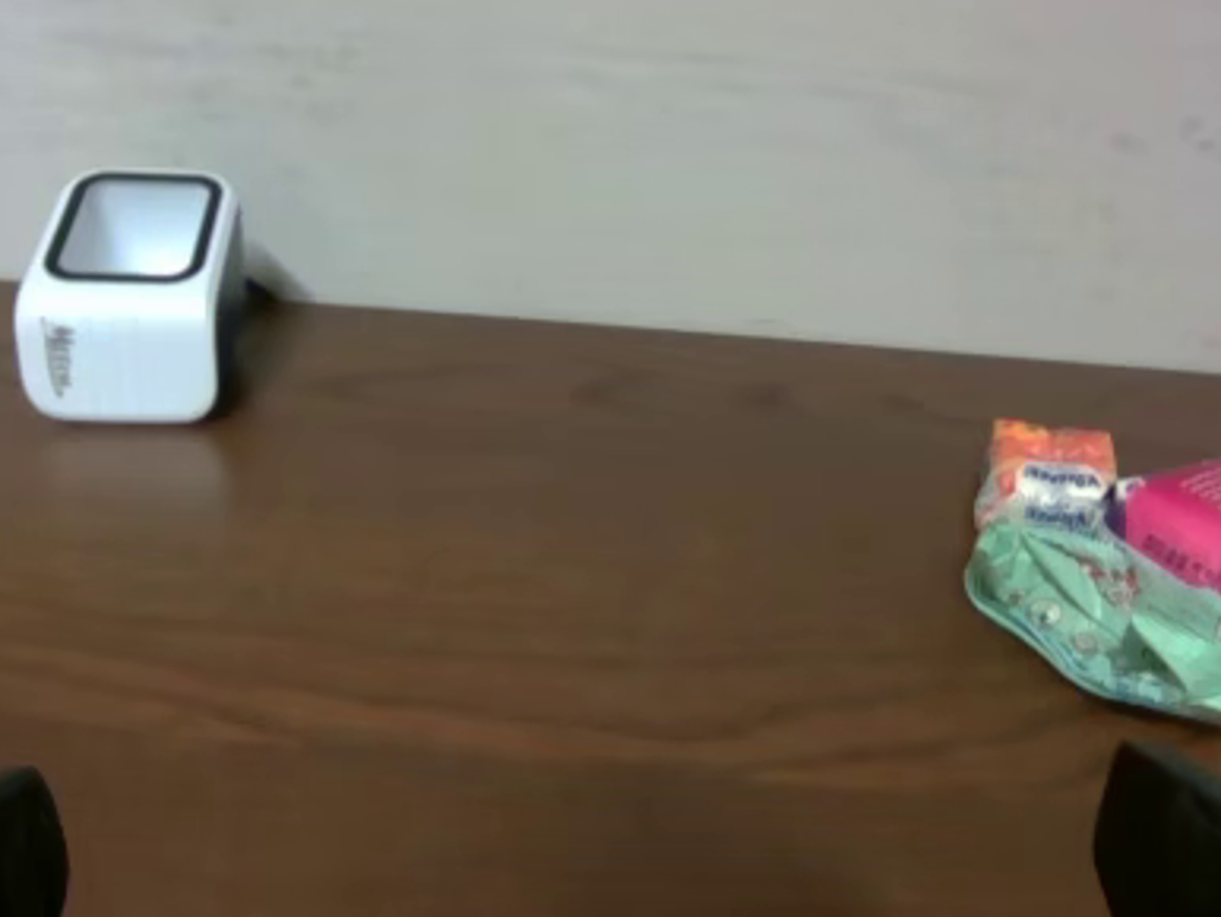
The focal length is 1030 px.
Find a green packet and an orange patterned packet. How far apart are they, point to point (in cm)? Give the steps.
Green packet: pixel (1143, 637), depth ≈ 33.0 cm
Orange patterned packet: pixel (1051, 466), depth ≈ 43.8 cm
Difference across the image ≈ 6.0 cm
Depth difference = 43.8 - 33.0 = 10.8 cm
Total distance = √(difference across the image² + depth difference²) = √(6.0² + 10.8²) = 12.4 cm
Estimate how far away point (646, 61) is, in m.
0.55
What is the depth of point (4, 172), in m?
0.59
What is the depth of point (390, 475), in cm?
46.3
